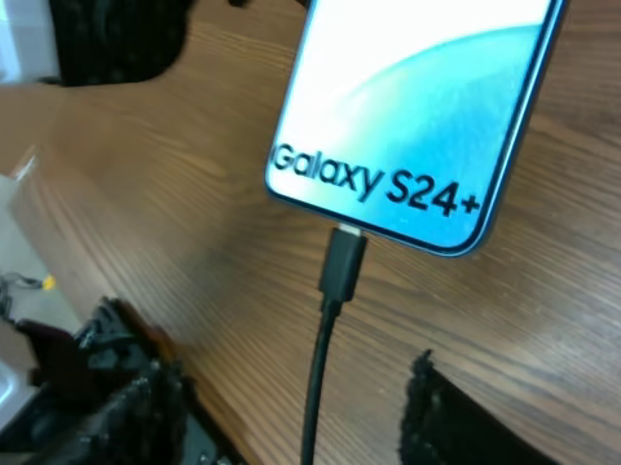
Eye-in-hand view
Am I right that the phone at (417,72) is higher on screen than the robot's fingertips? yes
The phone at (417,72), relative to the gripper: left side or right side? right
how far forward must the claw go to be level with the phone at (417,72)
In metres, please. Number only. 0.05
